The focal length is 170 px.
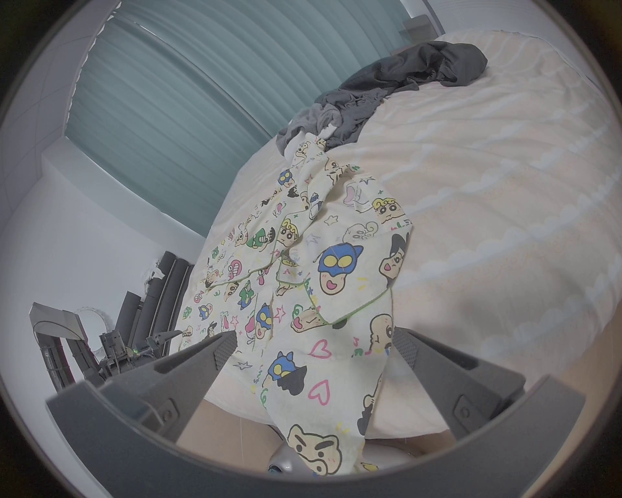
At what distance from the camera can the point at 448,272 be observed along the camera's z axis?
0.116 metres

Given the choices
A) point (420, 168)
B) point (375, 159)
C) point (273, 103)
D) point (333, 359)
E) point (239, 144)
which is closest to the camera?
point (333, 359)

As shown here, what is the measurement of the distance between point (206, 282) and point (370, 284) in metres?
0.450

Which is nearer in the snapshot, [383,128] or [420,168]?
[420,168]

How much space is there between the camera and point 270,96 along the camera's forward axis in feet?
3.431

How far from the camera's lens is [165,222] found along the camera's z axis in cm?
173.3

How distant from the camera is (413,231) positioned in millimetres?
156

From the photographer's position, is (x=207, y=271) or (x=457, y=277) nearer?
(x=457, y=277)

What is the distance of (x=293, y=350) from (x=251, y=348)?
0.081 m

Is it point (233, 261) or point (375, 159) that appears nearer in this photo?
point (375, 159)

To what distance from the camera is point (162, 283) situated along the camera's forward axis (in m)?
1.466

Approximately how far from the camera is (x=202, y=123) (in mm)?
1124

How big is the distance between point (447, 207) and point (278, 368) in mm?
255

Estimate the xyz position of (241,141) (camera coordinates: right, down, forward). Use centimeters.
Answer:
(-64.9, -99.6, 132.6)

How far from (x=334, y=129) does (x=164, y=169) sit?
6.634 feet

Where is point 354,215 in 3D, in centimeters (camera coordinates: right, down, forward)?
(5.8, -4.5, 21.5)

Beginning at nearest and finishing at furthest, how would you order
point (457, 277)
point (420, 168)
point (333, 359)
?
point (457, 277), point (333, 359), point (420, 168)

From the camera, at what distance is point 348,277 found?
14.5cm

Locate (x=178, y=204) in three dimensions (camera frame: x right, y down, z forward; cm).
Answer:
(-167.2, -56.2, 172.5)

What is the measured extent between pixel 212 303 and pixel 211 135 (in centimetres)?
163.9

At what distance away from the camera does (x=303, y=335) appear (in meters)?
0.169

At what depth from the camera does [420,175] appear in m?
0.180

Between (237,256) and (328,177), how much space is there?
0.838ft
